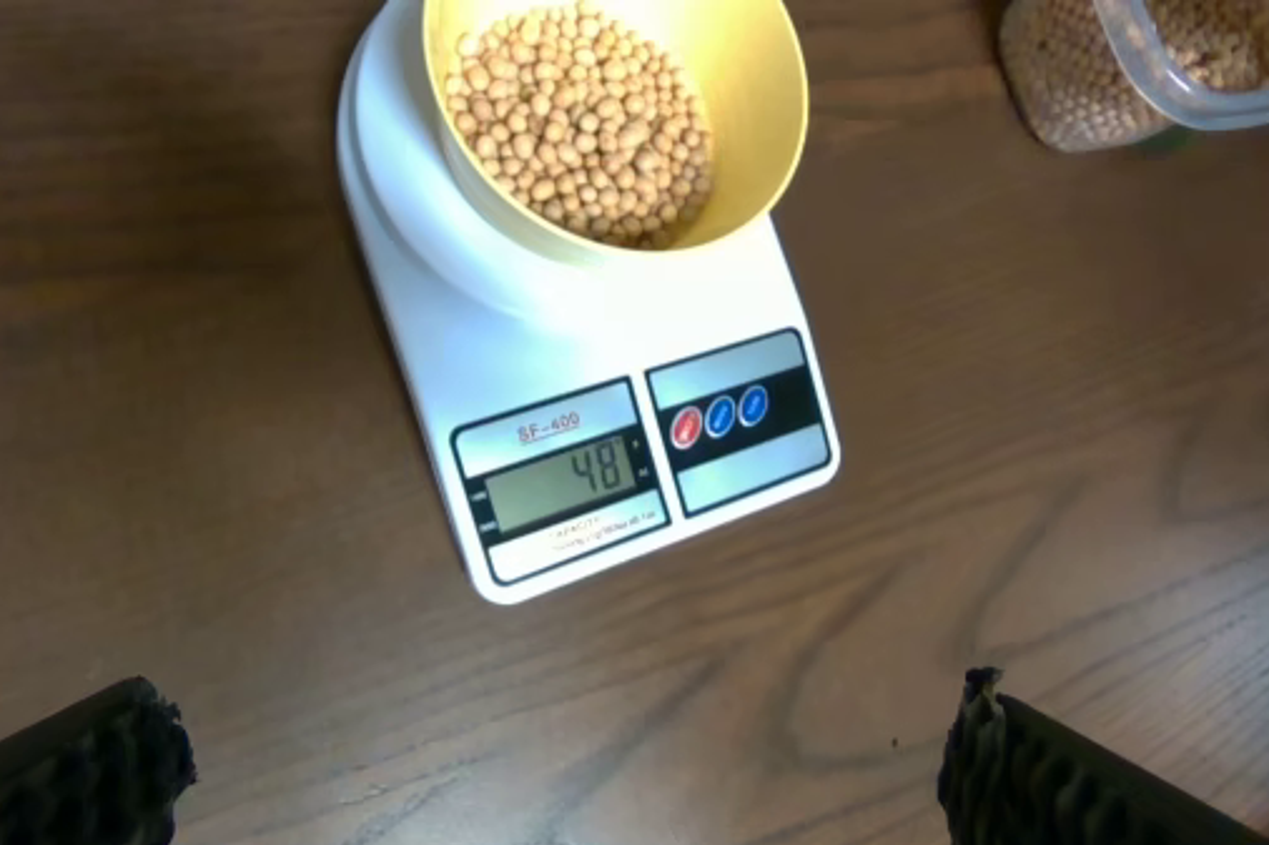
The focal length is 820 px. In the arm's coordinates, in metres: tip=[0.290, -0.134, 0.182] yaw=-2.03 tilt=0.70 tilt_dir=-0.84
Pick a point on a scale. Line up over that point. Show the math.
Scale: pixel (618, 389)
Going straight down, the gripper lands at: (400, 651)
Offset right in the image ≈ 0.068 m
Offset up in the image ≈ 0.090 m
Image right, in the arm's axes = (cos(yaw), sin(yaw)) = (cos(-2.03), sin(-2.03)) = (-0.443, -0.896)
Image up, in the arm's axes = (-sin(yaw), cos(yaw)) = (0.896, -0.443)
Move = offset right × image right + offset up × image up = 0.068 × (-0.443, -0.896) + 0.090 × (0.896, -0.443) = (0.051, -0.101) m
New position = tip + move = (0.290, -0.134) + (0.051, -0.101) = (0.341, -0.235) m
Distance to move = √(0.051² + (-0.101)²) = 0.113 m
Already lined up (within 0.02 m)? 0.113 ≥ 0.02, so no
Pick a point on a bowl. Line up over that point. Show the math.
Bowl: pixel (756, 161)
Going straight down, the gripper lands at: (400, 651)
Offset right in the image ≈ 0.100 m
Offset up in the image ≈ 0.157 m
Image right, in the arm's axes = (cos(yaw), sin(yaw)) = (cos(-2.03), sin(-2.03)) = (-0.443, -0.896)
Image up, in the arm's axes = (-sin(yaw), cos(yaw)) = (0.896, -0.443)
Move = offset right × image right + offset up × image up = 0.100 × (-0.443, -0.896) + 0.157 × (0.896, -0.443) = (0.096, -0.159) m
New position = tip + move = (0.290, -0.134) + (0.096, -0.159) = (0.386, -0.293) m
Distance to move = √(0.096² + (-0.159)²) = 0.186 m
Already lined up (within 0.02 m)? 0.186 ≥ 0.02, so no
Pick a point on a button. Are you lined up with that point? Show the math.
Button: pixel (756, 402)
Going straight down, the gripper lands at: (400, 651)
Offset right in the image ≈ 0.124 m
Offset up in the image ≈ 0.090 m
Image right, in the arm's axes = (cos(yaw), sin(yaw)) = (cos(-2.03), sin(-2.03)) = (-0.443, -0.896)
Image up, in the arm's axes = (-sin(yaw), cos(yaw)) = (0.896, -0.443)
Move = offset right × image right + offset up × image up = 0.124 × (-0.443, -0.896) + 0.090 × (0.896, -0.443) = (0.026, -0.151) m
New position = tip + move = (0.290, -0.134) + (0.026, -0.151) = (0.316, -0.285) m
Distance to move = √(0.026² + (-0.151)²) = 0.153 m
Lined up (within 0.02 m)? 0.153 ≥ 0.02, so no
